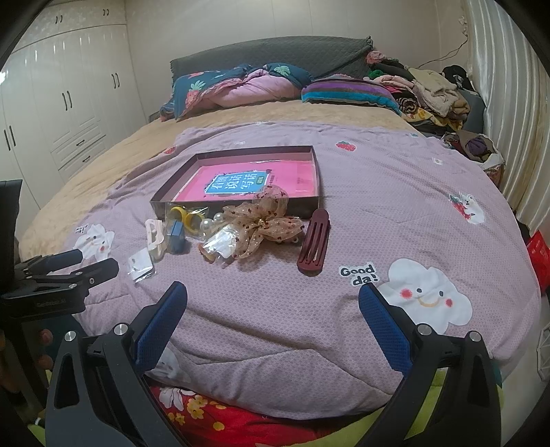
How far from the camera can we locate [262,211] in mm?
278

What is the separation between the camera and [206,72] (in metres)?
1.231

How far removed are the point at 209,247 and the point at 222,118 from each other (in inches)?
39.78

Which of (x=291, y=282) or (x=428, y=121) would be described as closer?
(x=291, y=282)

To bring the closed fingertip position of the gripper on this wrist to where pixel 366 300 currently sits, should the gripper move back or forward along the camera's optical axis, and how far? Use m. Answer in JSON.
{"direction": "back", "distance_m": 0.026}

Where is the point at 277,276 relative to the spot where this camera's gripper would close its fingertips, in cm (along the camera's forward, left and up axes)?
(12.0, -0.4, -2.4)

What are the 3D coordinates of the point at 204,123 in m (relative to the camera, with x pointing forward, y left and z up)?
(1.023, 0.381, 0.566)

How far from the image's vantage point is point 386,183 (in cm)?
37.8

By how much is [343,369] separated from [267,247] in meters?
0.184

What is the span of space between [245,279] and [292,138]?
489 mm

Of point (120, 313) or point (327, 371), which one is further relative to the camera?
point (120, 313)

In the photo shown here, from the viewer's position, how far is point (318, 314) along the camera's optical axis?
207 millimetres

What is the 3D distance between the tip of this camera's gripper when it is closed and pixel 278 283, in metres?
0.118

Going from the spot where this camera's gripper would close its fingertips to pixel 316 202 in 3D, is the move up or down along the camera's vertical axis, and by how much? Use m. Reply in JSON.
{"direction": "up", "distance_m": 0.072}

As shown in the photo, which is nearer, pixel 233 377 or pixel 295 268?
pixel 233 377

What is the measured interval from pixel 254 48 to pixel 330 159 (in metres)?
1.982

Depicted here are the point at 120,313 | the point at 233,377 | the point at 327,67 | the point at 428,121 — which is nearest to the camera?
the point at 233,377

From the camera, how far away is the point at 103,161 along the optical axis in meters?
0.894

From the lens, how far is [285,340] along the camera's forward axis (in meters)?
0.194

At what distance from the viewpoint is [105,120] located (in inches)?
65.81

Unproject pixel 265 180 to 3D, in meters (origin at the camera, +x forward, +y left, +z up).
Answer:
(0.419, 0.015, 0.093)

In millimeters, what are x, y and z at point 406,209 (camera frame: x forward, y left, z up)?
(313, -231, 28)

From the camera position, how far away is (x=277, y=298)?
0.752 feet

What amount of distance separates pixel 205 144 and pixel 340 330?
2.124 feet

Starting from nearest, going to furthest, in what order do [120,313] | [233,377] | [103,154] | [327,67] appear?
[233,377]
[120,313]
[103,154]
[327,67]

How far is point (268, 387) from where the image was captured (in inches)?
7.21

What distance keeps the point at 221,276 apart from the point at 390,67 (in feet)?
6.726
